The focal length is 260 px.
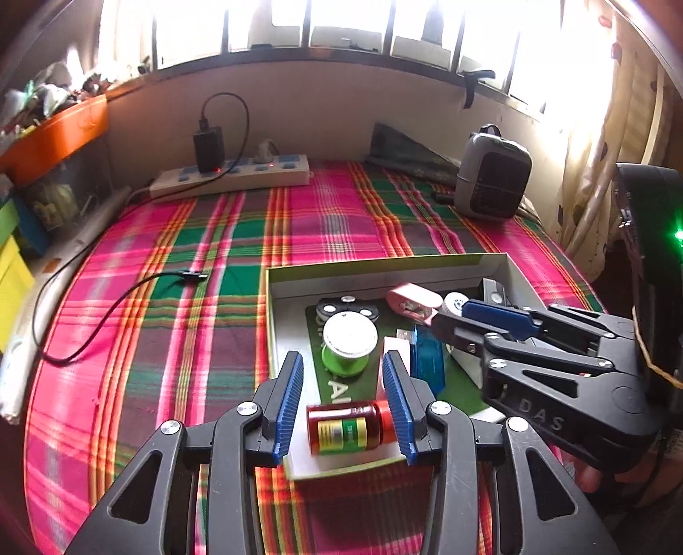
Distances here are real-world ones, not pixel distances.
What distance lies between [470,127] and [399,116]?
157 mm

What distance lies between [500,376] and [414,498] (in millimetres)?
101

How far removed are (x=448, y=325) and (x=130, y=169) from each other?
58.5 cm

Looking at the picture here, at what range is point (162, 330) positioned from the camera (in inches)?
7.19

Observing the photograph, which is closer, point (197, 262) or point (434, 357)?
point (434, 357)

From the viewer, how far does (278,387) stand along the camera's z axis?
0.092 meters

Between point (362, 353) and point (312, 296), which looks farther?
point (312, 296)

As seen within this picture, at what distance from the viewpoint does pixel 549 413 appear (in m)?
0.067

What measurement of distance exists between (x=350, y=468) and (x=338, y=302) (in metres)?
0.124

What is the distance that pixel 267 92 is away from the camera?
1.100 ft

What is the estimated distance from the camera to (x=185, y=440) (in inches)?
2.47

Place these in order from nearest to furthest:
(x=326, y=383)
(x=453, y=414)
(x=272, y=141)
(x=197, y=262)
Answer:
(x=453, y=414) → (x=326, y=383) → (x=197, y=262) → (x=272, y=141)

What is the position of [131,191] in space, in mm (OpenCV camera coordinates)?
(-411, -195, 368)

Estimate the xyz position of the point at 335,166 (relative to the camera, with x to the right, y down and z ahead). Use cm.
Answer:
(-0.9, -21.7, 42.8)

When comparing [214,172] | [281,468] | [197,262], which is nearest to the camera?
[281,468]

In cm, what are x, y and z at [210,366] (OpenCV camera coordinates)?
(-9.5, 5.5, 17.0)

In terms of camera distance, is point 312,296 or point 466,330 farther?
point 312,296

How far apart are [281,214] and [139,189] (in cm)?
28.8

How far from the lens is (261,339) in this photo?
0.190 m

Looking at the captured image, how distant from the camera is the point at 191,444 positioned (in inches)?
2.49

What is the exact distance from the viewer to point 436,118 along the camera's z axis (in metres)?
0.400

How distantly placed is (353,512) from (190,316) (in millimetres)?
191

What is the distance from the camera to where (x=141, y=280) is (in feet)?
0.703
